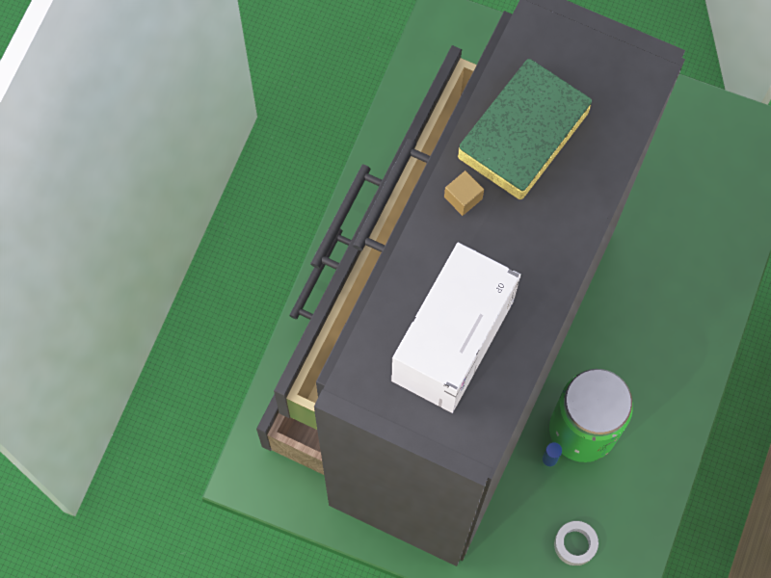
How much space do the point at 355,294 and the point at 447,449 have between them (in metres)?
0.300

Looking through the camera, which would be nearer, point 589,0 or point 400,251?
point 400,251

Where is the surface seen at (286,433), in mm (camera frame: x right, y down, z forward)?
(-118, 174, 1879)

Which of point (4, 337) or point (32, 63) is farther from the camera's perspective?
point (4, 337)

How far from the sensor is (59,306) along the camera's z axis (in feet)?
6.809

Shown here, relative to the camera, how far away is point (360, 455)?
1.514 metres

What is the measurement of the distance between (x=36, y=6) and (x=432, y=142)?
0.447m

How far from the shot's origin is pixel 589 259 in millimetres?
1458

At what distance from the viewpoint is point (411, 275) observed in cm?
145.2

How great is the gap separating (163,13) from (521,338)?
850 millimetres

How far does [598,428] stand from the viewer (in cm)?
176.1

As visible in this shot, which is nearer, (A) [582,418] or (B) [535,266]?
(B) [535,266]

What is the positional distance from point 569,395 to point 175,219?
928 millimetres

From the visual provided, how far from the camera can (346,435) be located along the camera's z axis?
1.463m

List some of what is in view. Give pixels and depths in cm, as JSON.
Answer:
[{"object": "cube", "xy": [464, 193], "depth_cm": 145.1}, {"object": "box", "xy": [454, 327], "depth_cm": 135.3}]

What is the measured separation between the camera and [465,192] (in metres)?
1.451

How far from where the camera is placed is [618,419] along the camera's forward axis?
176.4cm

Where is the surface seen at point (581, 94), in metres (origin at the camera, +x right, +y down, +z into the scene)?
(0.185, -0.183, 1.480)
